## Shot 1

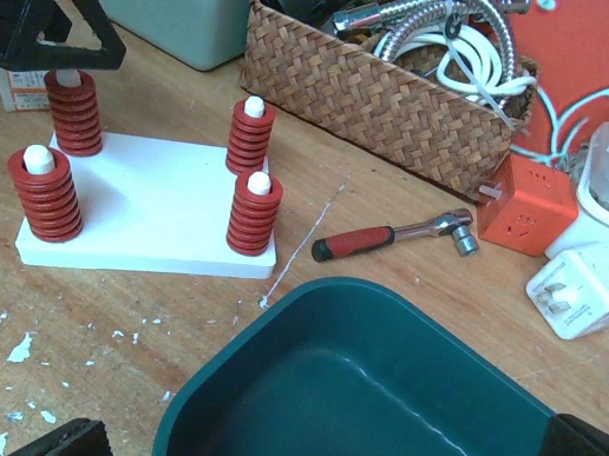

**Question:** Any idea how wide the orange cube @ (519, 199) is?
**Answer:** 6.3 cm.

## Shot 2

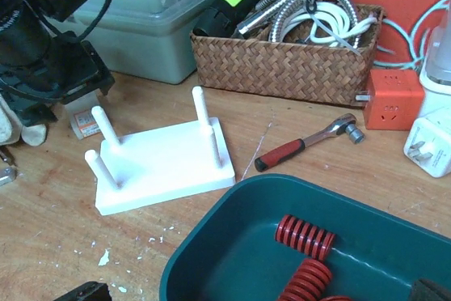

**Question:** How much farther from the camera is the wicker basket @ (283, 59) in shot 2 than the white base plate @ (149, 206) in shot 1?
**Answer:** 11.2 cm.

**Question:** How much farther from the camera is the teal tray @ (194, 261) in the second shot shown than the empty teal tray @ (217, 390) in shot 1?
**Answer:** 4.1 cm.

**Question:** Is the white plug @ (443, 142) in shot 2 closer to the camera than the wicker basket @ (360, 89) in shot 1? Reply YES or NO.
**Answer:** YES.

